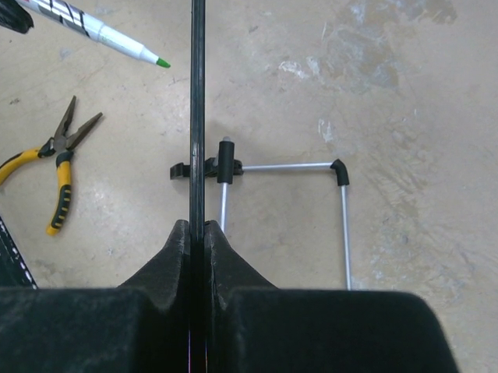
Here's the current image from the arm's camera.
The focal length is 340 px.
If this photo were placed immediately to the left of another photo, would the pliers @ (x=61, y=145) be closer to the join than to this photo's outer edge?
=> No
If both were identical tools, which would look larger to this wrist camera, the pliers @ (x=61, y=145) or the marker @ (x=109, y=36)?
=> The marker
